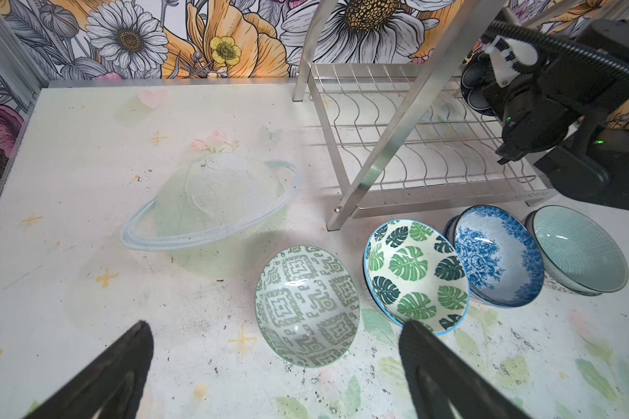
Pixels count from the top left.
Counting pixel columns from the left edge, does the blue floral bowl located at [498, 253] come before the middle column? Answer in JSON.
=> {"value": "no"}
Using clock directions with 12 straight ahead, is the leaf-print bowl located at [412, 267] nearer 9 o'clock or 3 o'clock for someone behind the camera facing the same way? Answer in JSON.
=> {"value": "3 o'clock"}
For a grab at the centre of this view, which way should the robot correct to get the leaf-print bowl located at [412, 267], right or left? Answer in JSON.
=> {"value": "right"}
